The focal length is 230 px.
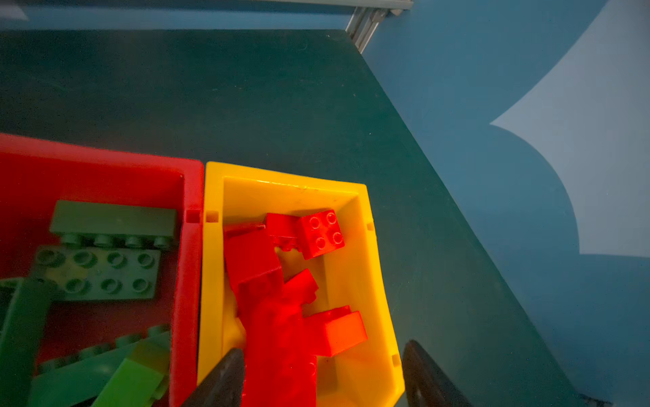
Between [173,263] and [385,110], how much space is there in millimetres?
347

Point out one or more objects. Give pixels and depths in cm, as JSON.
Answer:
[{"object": "blurred red brick", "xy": [278, 335], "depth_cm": 14.2}, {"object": "red bin", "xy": [191, 253], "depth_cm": 12.1}, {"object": "green bricks", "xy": [98, 271], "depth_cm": 14.6}]

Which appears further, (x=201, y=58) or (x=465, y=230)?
(x=465, y=230)

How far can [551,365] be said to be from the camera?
1.104ft

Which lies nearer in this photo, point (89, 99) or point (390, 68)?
point (89, 99)

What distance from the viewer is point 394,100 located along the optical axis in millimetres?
434

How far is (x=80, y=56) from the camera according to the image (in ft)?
0.666

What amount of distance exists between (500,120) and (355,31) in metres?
0.277

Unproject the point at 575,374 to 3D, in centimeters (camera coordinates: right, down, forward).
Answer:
(41.0, 22.3, 36.2)

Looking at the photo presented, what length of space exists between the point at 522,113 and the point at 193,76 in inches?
16.53

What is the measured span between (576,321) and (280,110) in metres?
0.521

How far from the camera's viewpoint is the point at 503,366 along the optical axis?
296mm

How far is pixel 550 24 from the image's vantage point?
27.2 centimetres

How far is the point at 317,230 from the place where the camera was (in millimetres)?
184

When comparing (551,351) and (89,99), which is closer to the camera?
(89,99)

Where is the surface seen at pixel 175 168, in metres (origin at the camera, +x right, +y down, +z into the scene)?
(-0.085, -0.030, 0.134)

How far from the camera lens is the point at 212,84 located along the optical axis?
9.78 inches

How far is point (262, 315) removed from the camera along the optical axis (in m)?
0.148
